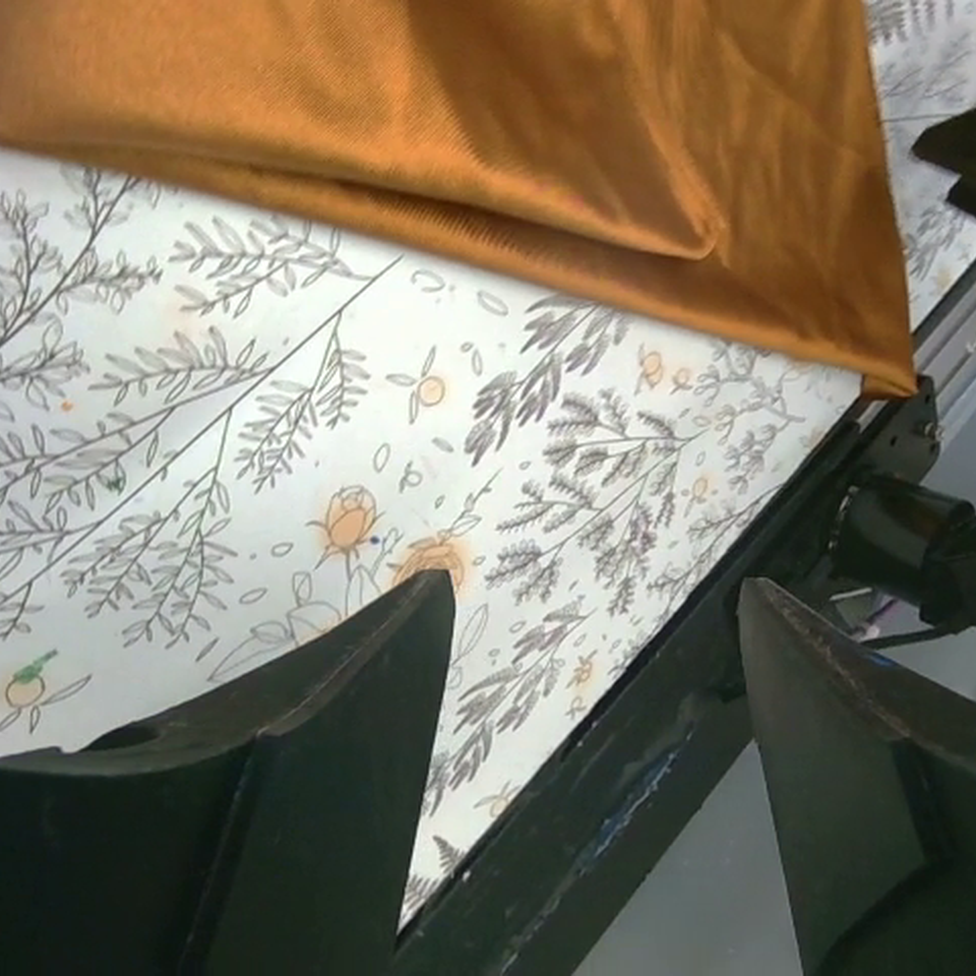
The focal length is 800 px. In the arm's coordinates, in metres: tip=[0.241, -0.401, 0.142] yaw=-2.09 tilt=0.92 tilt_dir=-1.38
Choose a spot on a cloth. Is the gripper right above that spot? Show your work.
Cloth: at (653, 157)
Spot straight below the gripper: (308, 464)
Offset right in the image ≈ 0.129 m
Offset up in the image ≈ 0.087 m
Image right, in the arm's axes = (cos(yaw), sin(yaw)) = (cos(-2.09), sin(-2.09)) = (-0.496, -0.868)
Image up, in the arm's axes = (-sin(yaw), cos(yaw)) = (0.868, -0.496)
Move = offset right × image right + offset up × image up = 0.129 × (-0.496, -0.868) + 0.087 × (0.868, -0.496) = (0.012, -0.155) m
Target = tip + move = (0.241, -0.401) + (0.012, -0.155) = (0.253, -0.556) m
Distance to move = √(0.012² + (-0.155)²) = 0.155 m
Lined up (within 0.02 m)? 0.155 ≥ 0.02, so no
